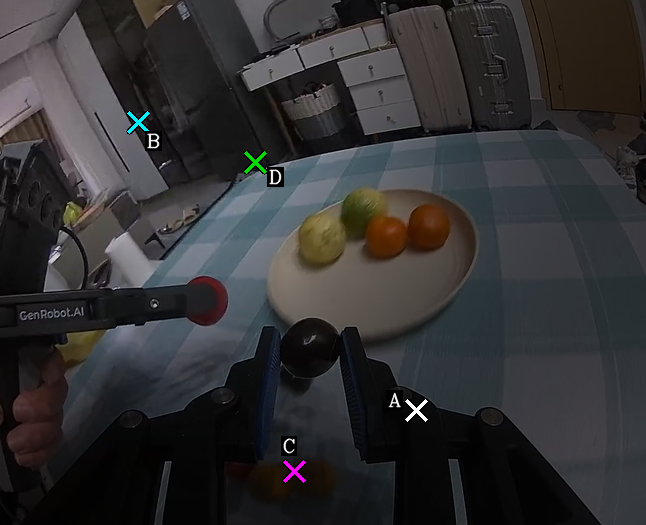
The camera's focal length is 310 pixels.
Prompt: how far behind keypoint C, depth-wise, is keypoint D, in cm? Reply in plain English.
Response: Keypoint D is 205.3 centimetres farther back.

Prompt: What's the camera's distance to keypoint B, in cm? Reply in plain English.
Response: It's 241.1 centimetres away.

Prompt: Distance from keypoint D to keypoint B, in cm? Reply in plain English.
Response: That's roughly 147.4 centimetres.

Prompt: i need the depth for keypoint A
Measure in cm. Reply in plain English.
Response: Roughly 6.9 centimetres from the viewpoint.

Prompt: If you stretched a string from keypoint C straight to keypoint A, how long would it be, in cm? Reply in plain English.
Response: roughly 12.9 centimetres

